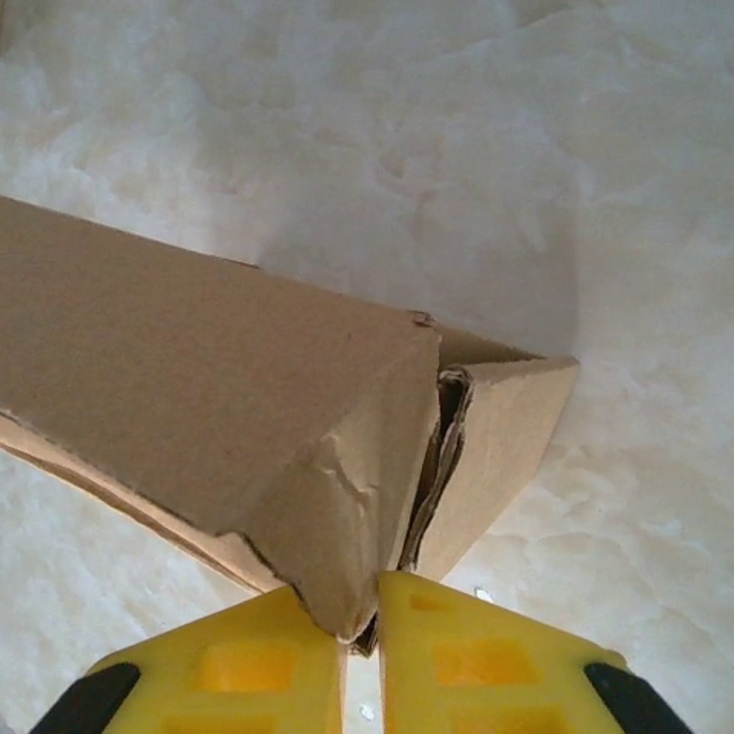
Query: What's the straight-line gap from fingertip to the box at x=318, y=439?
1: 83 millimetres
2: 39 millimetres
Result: 2
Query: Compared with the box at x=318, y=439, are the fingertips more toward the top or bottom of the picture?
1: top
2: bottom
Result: 2
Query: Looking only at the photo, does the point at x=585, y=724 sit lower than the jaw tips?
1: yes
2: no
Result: 1
